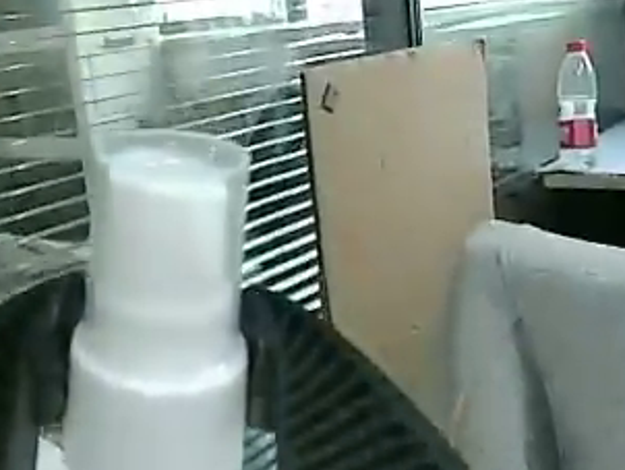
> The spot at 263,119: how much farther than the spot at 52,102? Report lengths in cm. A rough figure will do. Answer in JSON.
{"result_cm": 21}
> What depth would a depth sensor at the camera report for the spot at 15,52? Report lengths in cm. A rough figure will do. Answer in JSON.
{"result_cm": 70}
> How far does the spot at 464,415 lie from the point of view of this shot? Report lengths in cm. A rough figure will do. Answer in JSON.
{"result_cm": 57}
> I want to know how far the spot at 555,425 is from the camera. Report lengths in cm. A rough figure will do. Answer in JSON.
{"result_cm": 54}
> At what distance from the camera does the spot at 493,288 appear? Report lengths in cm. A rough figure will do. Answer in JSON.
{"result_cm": 55}
